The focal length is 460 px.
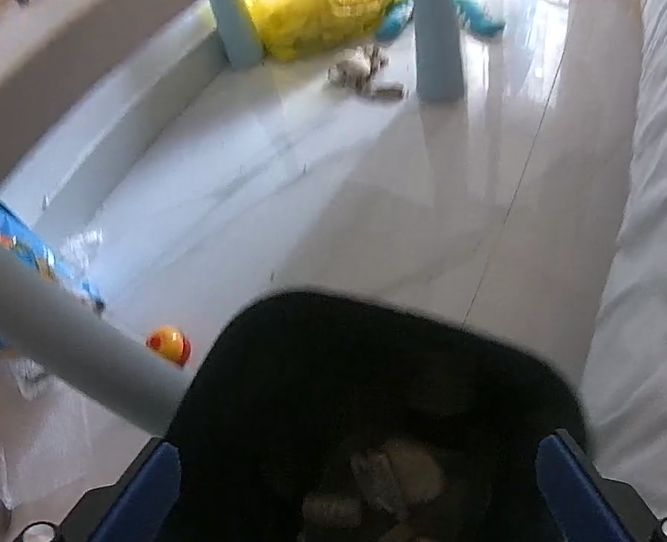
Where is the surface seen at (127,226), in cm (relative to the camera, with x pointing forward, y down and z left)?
(76.2, -8.3, 36.7)

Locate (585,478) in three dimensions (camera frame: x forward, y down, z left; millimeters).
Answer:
(81, 44, -54)

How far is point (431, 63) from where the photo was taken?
703 mm

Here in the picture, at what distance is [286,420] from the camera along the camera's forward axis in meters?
0.36

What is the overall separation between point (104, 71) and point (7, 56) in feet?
0.22

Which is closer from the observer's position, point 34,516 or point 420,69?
point 34,516

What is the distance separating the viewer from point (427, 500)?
0.42 meters

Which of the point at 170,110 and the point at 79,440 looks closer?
the point at 79,440

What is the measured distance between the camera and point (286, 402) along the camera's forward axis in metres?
0.34

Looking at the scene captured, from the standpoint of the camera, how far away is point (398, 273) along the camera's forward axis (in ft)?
1.94

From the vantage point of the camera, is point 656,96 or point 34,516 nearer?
point 656,96

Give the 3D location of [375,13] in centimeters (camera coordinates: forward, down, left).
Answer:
(88.2, -56.1, -8.4)

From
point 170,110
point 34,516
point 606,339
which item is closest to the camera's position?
point 606,339

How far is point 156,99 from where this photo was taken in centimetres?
85.1

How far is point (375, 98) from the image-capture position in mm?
791

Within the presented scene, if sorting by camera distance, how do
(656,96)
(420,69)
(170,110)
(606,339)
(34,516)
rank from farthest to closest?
1. (170,110)
2. (420,69)
3. (34,516)
4. (656,96)
5. (606,339)

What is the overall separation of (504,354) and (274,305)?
0.14 m

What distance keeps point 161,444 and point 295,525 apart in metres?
0.39

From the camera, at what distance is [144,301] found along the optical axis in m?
0.66

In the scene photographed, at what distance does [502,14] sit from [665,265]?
0.94 meters

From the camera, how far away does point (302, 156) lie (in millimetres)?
748

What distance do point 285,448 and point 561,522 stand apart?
314 mm

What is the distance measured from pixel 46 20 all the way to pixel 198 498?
0.32 meters
